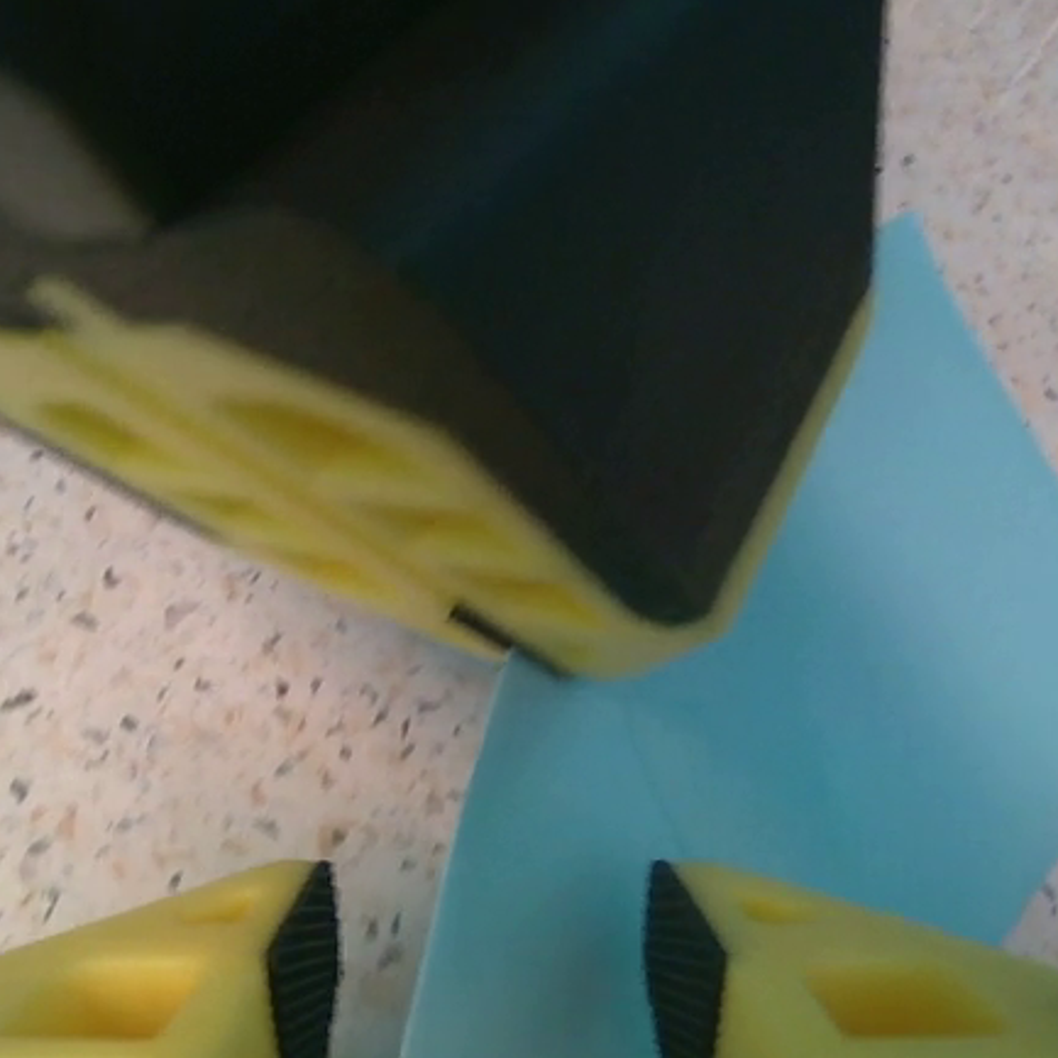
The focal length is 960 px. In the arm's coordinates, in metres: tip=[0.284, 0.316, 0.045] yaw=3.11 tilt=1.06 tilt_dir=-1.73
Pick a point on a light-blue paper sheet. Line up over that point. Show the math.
Light-blue paper sheet: pixel (932, 685)
Going straight down, the gripper lands at: (428, 977)
Offset right in the image ≈ 0.076 m
Offset up in the image ≈ 0.042 m
Image right, in the arm's axes = (cos(yaw), sin(yaw)) = (cos(3.11), sin(3.11)) = (-1.000, 0.032)
Image up, in the arm's axes = (-sin(yaw), cos(yaw)) = (-0.032, -1.000)
Move = offset right · image right + offset up · image up = 0.076 · (-1.000, 0.032) + 0.042 · (-0.032, -1.000) = (-0.077, -0.040) m
Goal = tip + move = (0.284, 0.316) + (-0.077, -0.040) = (0.207, 0.276) m
Length of the move = √((-0.077)² + (-0.040)²) = 0.087 m
Lined up before the move (within 0.02 m)? 0.087 ≥ 0.02, so no
